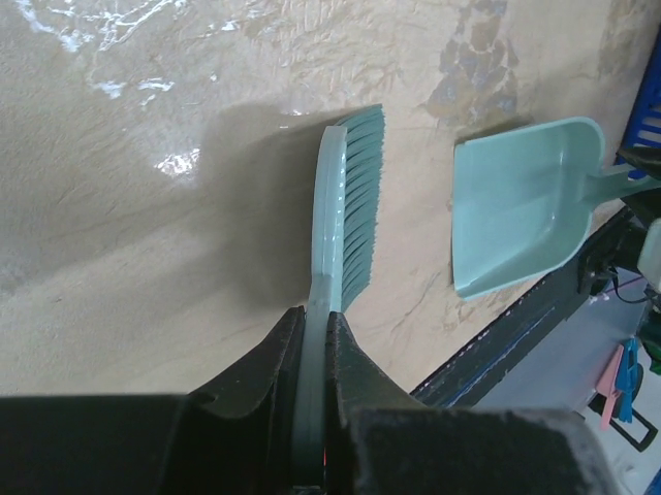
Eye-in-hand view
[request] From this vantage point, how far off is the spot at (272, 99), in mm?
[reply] 192
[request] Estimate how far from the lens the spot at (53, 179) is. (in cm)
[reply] 15.1
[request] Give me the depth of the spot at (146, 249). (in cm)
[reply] 18.3
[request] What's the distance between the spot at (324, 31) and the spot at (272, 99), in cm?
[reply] 4.3
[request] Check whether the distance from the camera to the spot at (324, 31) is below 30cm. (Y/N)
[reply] Y
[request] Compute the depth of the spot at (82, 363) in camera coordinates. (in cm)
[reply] 18.5
